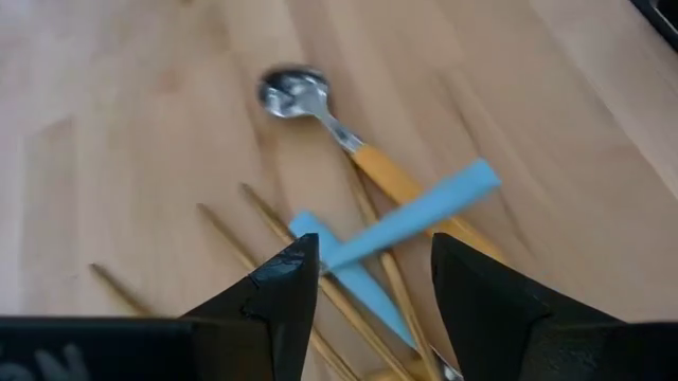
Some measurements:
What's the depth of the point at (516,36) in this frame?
0.199 m
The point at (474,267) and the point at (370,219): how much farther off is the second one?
0.104 m
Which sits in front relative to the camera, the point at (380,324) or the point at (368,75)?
The point at (380,324)
